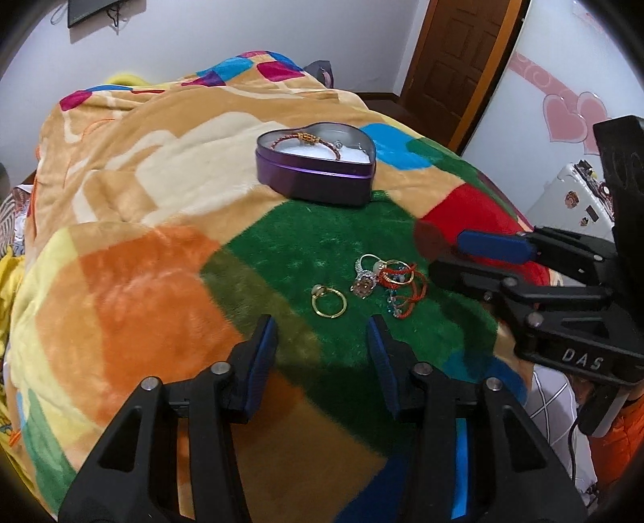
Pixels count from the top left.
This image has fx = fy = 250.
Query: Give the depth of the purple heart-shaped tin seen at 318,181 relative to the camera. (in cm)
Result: ~16.6 cm
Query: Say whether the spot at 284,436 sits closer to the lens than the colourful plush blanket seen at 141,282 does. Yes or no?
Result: Yes
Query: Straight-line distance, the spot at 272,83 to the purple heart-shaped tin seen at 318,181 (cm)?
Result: ~54.9 cm
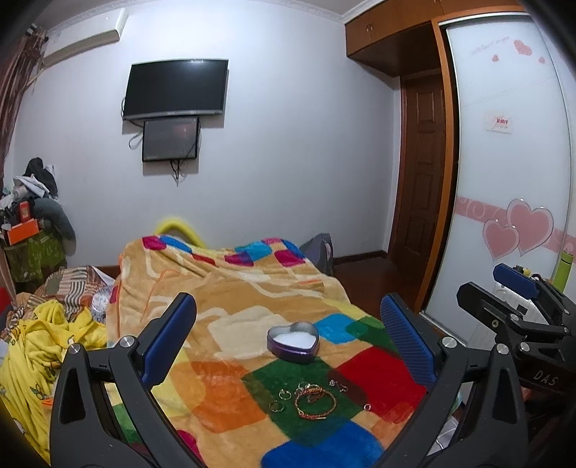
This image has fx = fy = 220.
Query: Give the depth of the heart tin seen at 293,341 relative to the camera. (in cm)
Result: ~38.0 cm
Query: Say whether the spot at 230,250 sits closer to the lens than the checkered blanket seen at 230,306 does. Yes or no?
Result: No
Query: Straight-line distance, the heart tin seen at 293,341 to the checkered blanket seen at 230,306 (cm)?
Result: ~18.6 cm
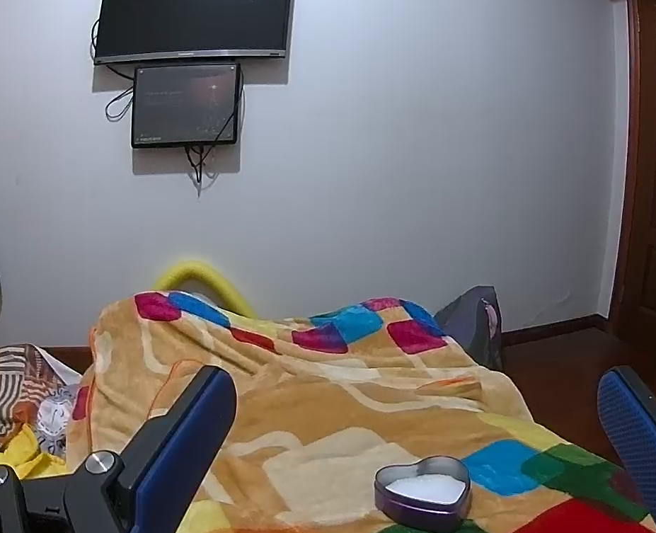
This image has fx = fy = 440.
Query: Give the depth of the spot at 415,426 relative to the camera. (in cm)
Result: ~54.6 cm
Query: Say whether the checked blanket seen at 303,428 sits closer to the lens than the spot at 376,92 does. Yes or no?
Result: Yes
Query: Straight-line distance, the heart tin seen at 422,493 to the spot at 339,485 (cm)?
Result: ~9.9 cm
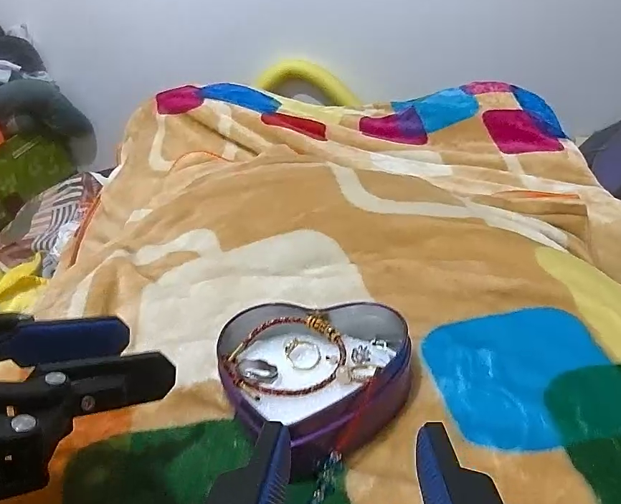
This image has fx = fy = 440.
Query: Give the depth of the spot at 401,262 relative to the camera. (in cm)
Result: ~30.9 cm
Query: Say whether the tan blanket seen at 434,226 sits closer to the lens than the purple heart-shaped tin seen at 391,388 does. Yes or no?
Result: No
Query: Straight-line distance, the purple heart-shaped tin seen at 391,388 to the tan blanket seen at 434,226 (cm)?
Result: ~17.6 cm
